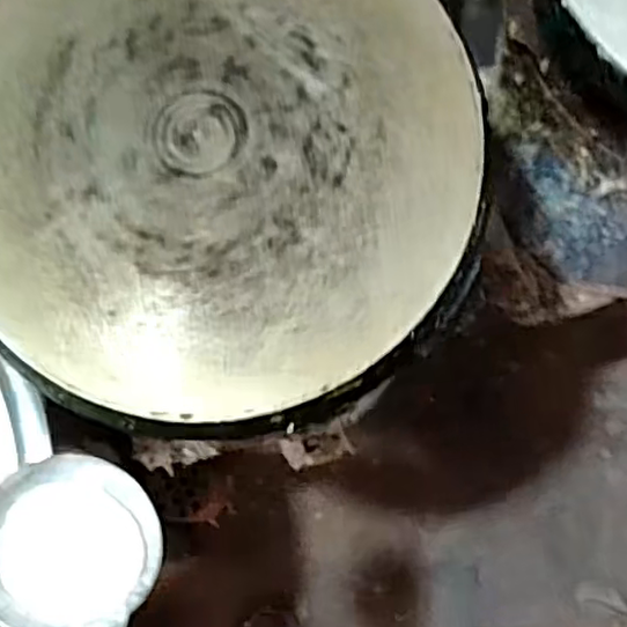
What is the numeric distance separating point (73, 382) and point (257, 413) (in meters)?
0.128

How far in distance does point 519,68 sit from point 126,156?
0.377 metres

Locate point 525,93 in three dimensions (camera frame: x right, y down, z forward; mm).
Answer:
(194, -197, 725)

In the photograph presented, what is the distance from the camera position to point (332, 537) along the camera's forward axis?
1.282 m

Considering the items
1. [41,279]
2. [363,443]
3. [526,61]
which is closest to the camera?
[41,279]

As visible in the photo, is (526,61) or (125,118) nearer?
(125,118)

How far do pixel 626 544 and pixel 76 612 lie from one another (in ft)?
3.565

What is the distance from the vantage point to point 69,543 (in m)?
0.463

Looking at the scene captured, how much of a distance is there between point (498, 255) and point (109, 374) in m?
0.565

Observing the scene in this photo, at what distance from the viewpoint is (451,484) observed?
1280 millimetres

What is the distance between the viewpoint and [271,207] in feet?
1.741

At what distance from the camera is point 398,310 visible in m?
0.523

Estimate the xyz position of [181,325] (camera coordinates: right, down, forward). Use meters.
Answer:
(-0.090, 0.010, 0.519)

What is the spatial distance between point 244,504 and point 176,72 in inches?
34.32

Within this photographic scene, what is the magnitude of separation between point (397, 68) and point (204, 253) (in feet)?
0.604

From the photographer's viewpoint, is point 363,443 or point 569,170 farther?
point 363,443

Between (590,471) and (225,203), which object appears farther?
(590,471)

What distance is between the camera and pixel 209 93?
54.6 centimetres

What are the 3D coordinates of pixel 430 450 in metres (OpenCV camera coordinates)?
(0.202, 0.238, 1.281)

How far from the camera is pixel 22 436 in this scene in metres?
0.622

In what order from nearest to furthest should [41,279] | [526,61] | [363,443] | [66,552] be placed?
[66,552], [41,279], [526,61], [363,443]

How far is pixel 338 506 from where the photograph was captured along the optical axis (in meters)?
1.283

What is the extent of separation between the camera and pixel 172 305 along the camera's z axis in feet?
1.711
